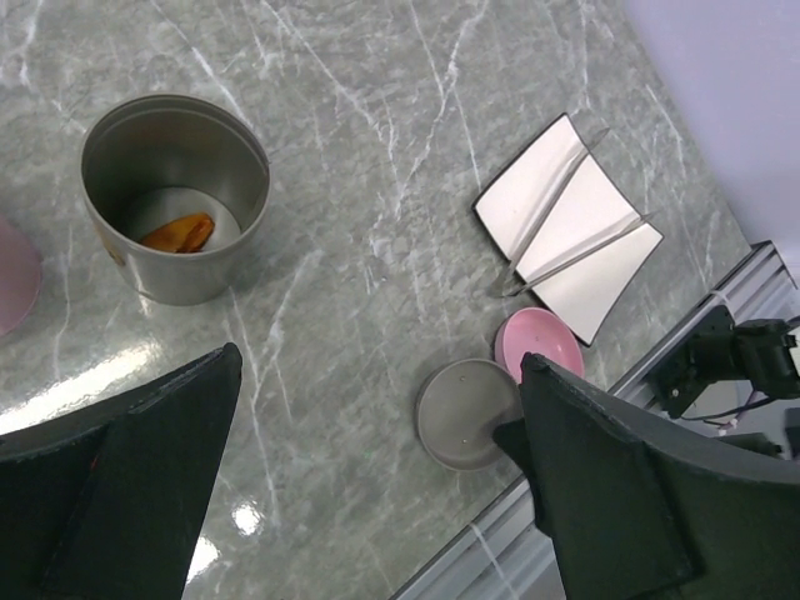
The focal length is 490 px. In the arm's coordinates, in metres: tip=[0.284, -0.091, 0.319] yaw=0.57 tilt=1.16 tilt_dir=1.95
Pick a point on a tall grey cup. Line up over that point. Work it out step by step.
Tall grey cup: at (165, 159)
Spot straight below the gripper: (253, 397)
Error right in the picture ~ -0.087 m
Error up in the picture ~ 0.171 m
Picture right, in the arm's axes = (cos(yaw), sin(yaw)) = (cos(0.57), sin(0.57)) = (0.842, 0.540)
Picture up, in the arm's axes = (-sin(yaw), cos(yaw)) = (-0.540, 0.842)
Move = error right * picture right + error up * picture up = -0.087 * (0.842, 0.540) + 0.171 * (-0.540, 0.842) = (-0.166, 0.097) m
New position = tip + move = (0.284, -0.091) + (-0.166, 0.097) = (0.118, 0.006) m
Length of the move = sqrt((-0.166)**2 + 0.097**2) = 0.192 m
Lined up before the move (within 0.02 m)? 0.192 >= 0.02, so no
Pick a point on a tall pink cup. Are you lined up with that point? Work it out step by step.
Tall pink cup: at (20, 261)
Spot straight below the gripper: (253, 397)
Error right in the picture ~ -0.169 m
Error up in the picture ~ 0.085 m
Picture right, in the arm's axes = (cos(yaw), sin(yaw)) = (cos(0.57), sin(0.57)) = (0.842, 0.540)
Picture up, in the arm's axes = (-sin(yaw), cos(yaw)) = (-0.540, 0.842)
Move = error right * picture right + error up * picture up = -0.169 * (0.842, 0.540) + 0.085 * (-0.540, 0.842) = (-0.188, -0.020) m
New position = tip + move = (0.284, -0.091) + (-0.188, -0.020) = (0.096, -0.111) m
Length of the move = sqrt((-0.188)**2 + (-0.020)**2) = 0.189 m
Lined up (within 0.02 m)? 0.189 >= 0.02, so no
